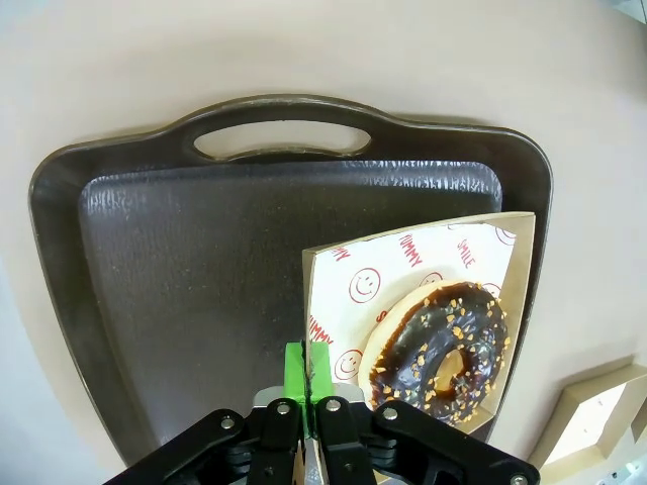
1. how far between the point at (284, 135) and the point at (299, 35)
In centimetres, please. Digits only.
5.4
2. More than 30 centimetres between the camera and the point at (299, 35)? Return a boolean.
false
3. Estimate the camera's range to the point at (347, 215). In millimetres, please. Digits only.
197
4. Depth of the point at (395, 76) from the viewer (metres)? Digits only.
0.175
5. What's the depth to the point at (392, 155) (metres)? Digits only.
0.185
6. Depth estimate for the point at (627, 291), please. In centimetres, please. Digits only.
23.7
